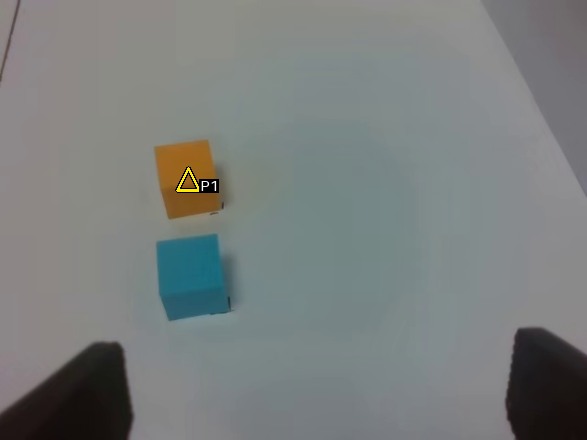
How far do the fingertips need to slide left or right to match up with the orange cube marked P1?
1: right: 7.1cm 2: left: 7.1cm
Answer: 2
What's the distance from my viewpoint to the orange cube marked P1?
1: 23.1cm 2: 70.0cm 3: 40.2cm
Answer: 3
